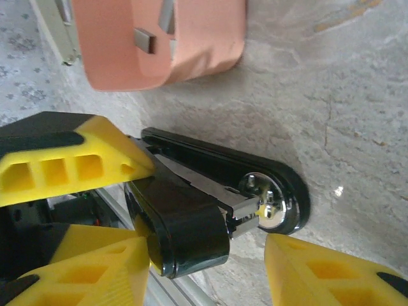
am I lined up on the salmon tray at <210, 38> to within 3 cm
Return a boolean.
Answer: False
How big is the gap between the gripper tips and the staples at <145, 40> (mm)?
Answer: I estimate 151 mm.
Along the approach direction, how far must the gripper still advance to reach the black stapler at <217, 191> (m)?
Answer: Estimated 0.031 m.
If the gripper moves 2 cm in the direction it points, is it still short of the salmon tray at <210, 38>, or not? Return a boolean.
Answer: True
